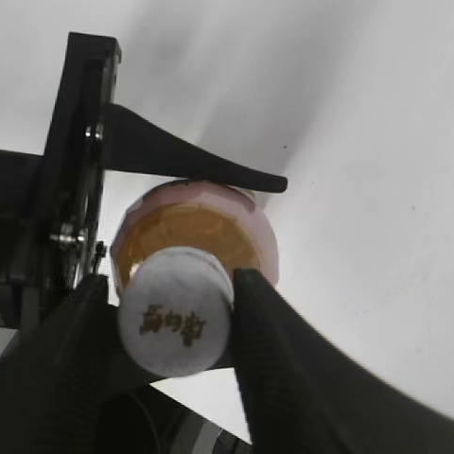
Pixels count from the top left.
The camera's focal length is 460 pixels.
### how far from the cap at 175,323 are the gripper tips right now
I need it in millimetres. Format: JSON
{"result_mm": 11}

